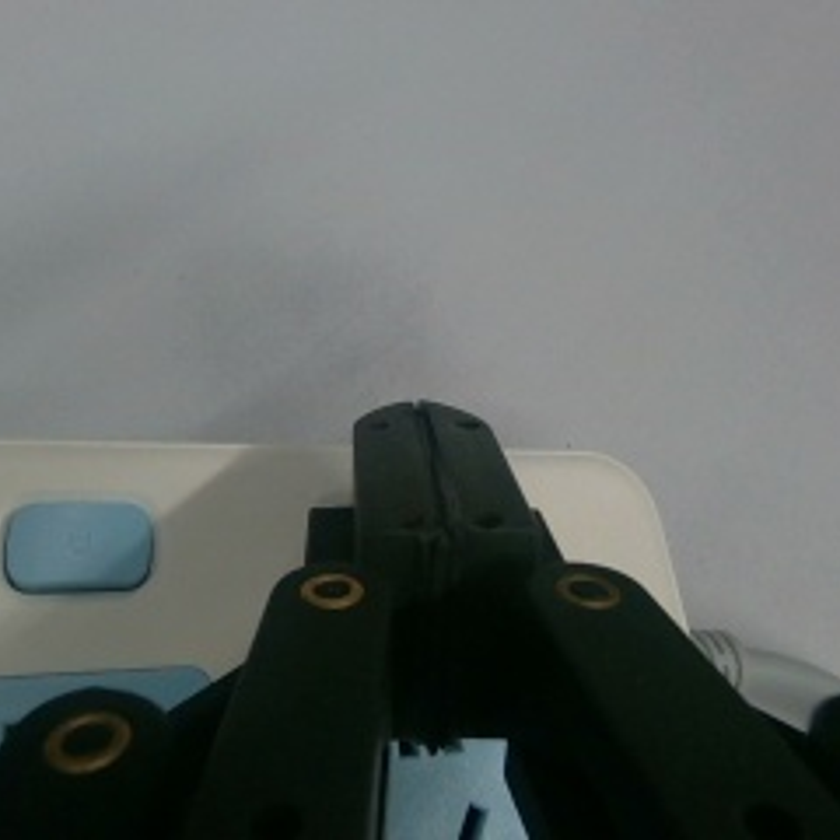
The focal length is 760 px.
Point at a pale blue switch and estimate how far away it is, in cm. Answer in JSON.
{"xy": [78, 544], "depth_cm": 10.0}
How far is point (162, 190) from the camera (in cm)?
16.4
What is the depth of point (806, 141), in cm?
23.6
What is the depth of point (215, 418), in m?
0.147
